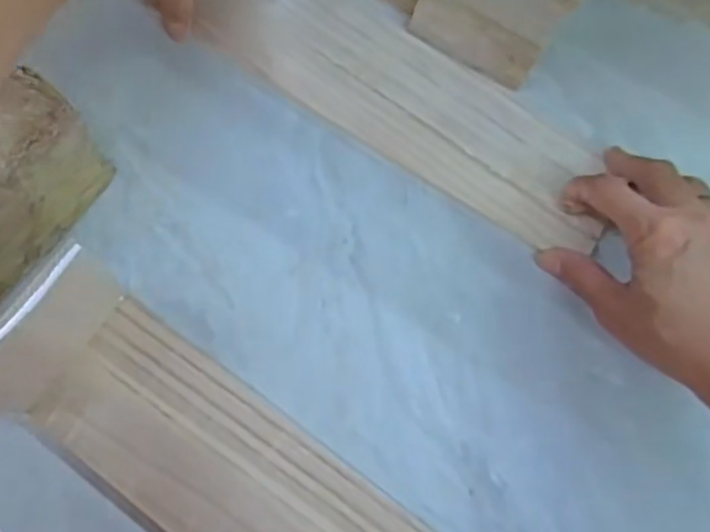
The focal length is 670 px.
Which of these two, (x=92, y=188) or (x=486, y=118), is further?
(x=486, y=118)

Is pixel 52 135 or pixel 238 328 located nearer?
pixel 52 135

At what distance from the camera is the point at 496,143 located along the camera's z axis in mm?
455

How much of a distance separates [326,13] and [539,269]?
0.23 m

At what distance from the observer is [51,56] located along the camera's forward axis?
0.42 meters

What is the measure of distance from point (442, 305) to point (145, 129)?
0.23m

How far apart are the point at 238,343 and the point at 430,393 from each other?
120mm

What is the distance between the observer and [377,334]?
0.42m

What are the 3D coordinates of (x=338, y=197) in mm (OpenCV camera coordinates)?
(-13, -46, 438)

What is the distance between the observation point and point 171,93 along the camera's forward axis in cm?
43.8

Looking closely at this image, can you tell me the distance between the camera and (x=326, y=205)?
43.6 centimetres

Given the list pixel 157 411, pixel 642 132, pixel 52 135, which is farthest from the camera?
pixel 642 132

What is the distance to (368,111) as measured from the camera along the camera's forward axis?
0.45 metres

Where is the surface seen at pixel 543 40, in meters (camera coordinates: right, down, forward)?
(0.115, -0.142, 0.422)

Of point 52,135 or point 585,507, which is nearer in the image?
point 52,135

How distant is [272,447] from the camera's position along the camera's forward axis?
39.4 centimetres

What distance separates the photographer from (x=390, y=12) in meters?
0.47

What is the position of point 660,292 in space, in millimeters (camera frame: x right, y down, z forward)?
(154, 11, 366)

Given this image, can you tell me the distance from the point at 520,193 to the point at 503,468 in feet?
0.56

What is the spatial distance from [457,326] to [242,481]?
15.8 centimetres

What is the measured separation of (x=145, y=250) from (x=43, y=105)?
121 mm

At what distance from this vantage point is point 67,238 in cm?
40.2

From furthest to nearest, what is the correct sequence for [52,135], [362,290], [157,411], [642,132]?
[642,132] → [362,290] → [157,411] → [52,135]
